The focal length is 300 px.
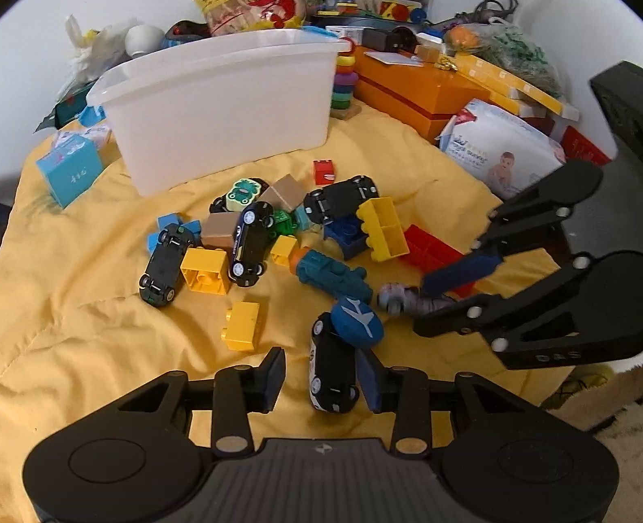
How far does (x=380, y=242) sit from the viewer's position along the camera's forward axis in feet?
0.783

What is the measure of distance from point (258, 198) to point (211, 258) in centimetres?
8.5

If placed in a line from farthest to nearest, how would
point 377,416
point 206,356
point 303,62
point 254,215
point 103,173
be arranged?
point 103,173 → point 303,62 → point 254,215 → point 206,356 → point 377,416

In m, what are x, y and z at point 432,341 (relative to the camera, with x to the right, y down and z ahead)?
(0.082, 0.057, 0.207)

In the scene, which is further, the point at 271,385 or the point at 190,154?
the point at 190,154

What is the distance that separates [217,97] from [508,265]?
0.330 metres

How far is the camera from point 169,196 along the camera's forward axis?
11.48 inches

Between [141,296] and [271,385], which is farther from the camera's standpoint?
[141,296]

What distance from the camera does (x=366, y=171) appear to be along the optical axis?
332 millimetres

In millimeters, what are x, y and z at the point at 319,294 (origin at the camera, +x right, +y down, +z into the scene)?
(-2, 25, 230)

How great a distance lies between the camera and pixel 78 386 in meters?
0.157

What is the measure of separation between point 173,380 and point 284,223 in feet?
0.622

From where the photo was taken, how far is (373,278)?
24.4 cm

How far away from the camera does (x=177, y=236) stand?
0.220 m

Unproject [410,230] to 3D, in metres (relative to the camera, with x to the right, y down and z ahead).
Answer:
(0.078, -0.028, 0.258)

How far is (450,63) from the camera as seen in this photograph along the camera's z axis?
1.370ft

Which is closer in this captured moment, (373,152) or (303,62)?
(303,62)

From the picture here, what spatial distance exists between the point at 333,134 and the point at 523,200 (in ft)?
0.919

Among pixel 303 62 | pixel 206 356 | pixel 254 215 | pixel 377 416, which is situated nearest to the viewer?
pixel 377 416

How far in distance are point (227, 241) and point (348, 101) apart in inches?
13.31

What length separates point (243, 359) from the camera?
7.60 inches

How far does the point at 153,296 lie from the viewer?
0.691 feet

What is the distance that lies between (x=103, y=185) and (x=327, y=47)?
31.4 cm
